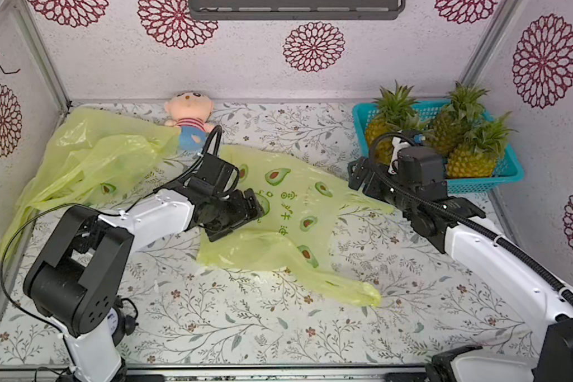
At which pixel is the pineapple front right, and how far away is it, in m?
(477, 156), 0.952 m
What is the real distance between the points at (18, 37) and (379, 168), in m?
0.926
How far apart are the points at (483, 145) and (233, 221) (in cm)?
57.2
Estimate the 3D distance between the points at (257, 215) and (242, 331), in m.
0.234
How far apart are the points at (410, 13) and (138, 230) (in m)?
0.891
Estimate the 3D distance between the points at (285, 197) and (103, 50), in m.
0.641
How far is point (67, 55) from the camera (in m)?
1.145
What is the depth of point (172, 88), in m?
1.240
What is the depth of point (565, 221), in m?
0.881
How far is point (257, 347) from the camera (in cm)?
81.4
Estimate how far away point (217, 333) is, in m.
0.835
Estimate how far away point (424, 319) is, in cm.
84.7
